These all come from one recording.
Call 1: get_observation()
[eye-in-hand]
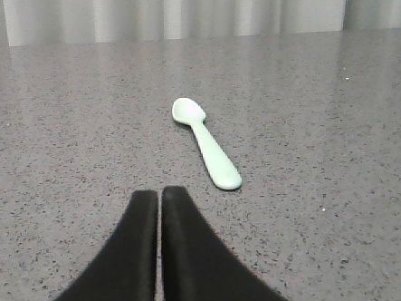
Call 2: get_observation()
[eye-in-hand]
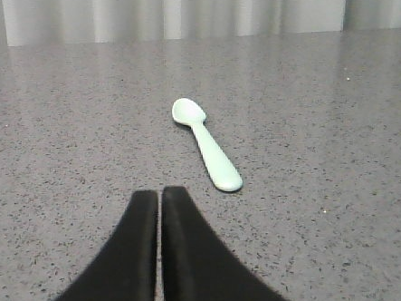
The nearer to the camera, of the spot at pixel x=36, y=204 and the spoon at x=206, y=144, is the spot at pixel x=36, y=204.
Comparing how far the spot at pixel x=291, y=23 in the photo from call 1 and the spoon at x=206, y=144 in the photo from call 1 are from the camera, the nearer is the spoon at x=206, y=144 in the photo from call 1.
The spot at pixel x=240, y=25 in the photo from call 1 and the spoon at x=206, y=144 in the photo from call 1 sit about forty-four centimetres from each other.
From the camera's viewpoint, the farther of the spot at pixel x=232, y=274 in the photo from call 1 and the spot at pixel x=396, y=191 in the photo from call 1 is the spot at pixel x=396, y=191 in the photo from call 1.
